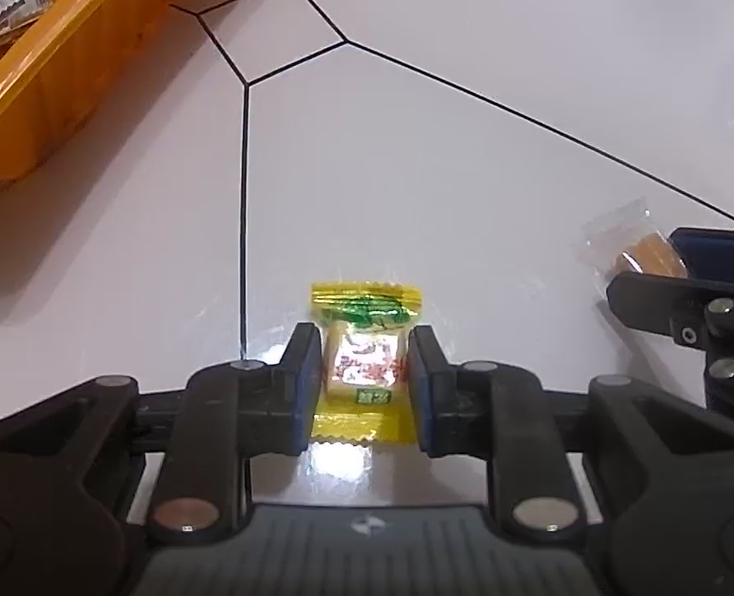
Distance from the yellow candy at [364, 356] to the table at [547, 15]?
approx. 0.184 m
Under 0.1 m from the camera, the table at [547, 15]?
no
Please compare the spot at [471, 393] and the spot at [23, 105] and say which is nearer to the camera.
the spot at [471, 393]
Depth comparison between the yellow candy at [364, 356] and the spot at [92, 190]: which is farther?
the spot at [92, 190]
